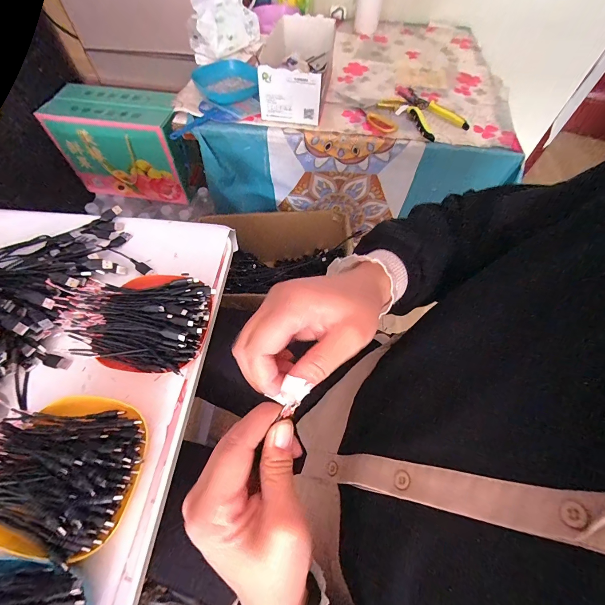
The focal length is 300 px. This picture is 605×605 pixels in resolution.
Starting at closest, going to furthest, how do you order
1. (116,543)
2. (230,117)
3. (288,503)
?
(288,503)
(116,543)
(230,117)

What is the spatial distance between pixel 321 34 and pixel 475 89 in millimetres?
371

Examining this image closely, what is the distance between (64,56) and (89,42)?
129 millimetres

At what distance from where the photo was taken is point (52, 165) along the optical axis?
2.798 feet

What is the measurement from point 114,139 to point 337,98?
554 mm

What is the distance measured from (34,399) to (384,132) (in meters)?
0.711

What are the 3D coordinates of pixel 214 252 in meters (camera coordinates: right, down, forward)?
(-0.139, -0.079, 0.480)

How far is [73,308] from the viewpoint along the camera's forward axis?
14.73 inches

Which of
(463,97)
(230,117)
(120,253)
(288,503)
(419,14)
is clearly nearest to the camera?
(288,503)

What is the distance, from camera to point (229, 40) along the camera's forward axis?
0.698 metres

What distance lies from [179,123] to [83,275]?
38.5 cm

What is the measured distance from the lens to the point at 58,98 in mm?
770

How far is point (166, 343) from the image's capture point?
1.162 ft

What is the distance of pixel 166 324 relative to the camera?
1.204ft

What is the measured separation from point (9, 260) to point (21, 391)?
210 millimetres

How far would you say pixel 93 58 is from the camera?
0.765 meters

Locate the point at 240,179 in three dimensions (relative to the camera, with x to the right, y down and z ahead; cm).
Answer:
(-15.2, -30.1, 74.6)

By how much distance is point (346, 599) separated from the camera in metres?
0.235

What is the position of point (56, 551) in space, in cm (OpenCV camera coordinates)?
(-21.8, 22.1, 27.0)

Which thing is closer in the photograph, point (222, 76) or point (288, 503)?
point (288, 503)

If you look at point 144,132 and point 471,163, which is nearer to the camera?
point 471,163

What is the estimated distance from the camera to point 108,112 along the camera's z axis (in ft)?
2.423

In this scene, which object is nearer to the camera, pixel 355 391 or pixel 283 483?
pixel 283 483
